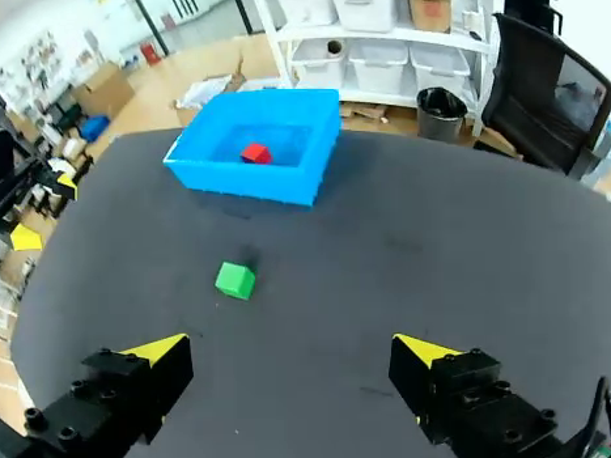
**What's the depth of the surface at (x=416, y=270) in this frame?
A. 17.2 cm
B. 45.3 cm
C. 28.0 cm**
C

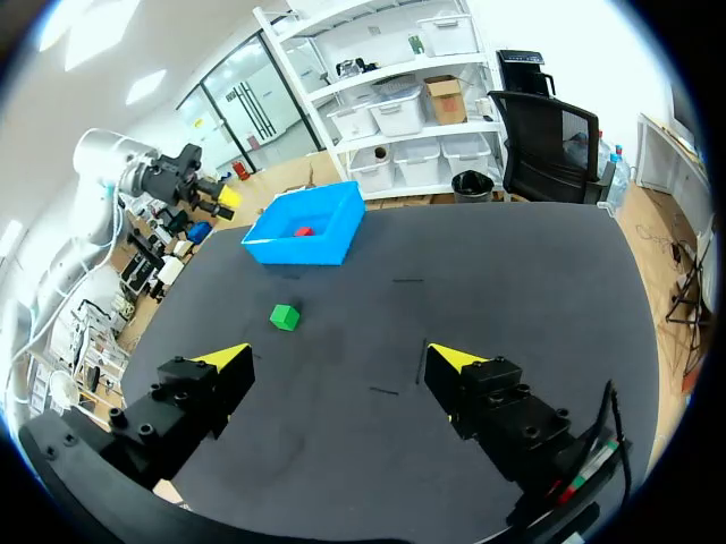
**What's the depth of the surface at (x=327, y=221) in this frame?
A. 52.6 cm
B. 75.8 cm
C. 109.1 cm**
A

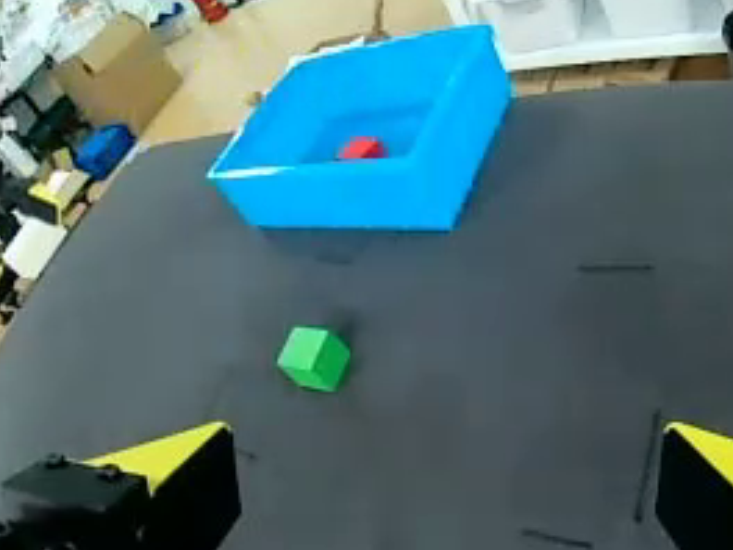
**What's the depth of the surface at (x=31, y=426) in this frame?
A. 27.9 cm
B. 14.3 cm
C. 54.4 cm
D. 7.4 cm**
C

